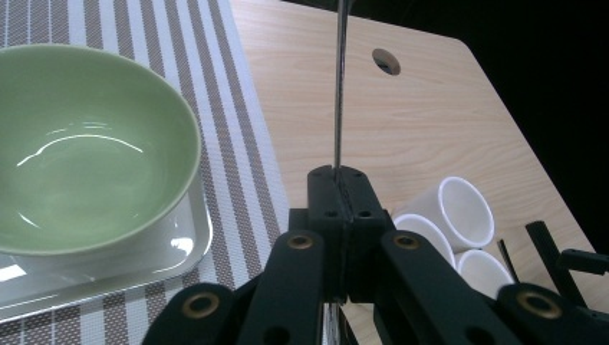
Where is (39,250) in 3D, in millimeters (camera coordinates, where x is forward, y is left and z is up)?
(130, 112, -33)

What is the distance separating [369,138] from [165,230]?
23.2 cm

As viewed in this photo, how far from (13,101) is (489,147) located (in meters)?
0.520

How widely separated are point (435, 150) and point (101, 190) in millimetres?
361

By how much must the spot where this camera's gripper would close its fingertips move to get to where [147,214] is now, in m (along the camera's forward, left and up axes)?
(0.096, 0.116, -0.021)

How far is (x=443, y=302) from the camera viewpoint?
55mm

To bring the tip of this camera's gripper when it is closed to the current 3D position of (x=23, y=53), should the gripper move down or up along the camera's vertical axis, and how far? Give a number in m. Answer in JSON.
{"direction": "up", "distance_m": 0.071}

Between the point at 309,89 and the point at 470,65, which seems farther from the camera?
the point at 470,65

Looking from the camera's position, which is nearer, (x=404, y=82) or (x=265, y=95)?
(x=265, y=95)

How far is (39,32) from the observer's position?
244 mm

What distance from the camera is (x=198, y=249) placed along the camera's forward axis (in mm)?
218

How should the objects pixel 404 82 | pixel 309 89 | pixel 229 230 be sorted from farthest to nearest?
pixel 404 82 > pixel 309 89 > pixel 229 230

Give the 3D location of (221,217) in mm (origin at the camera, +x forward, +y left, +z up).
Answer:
(240, 64, -35)

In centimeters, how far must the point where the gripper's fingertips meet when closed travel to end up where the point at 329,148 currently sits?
21.0

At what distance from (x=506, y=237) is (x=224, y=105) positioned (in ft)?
1.191

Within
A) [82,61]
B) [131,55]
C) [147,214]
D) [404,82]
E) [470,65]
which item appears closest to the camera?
[82,61]

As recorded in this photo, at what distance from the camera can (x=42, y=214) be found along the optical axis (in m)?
0.192

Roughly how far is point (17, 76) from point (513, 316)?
23.8 cm

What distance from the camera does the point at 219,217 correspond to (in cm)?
23.9

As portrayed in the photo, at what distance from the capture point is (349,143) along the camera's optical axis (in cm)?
33.6

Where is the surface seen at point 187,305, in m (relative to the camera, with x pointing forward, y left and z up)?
(0.056, 0.021, -0.024)

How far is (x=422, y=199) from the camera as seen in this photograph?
0.272 m

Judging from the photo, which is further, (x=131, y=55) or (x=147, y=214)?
(x=131, y=55)

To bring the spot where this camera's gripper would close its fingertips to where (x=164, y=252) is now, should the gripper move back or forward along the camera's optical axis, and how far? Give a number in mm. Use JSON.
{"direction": "forward", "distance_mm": 97}

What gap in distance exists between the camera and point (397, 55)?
462mm

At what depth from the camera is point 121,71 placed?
0.190 metres

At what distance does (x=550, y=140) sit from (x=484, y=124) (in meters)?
0.283
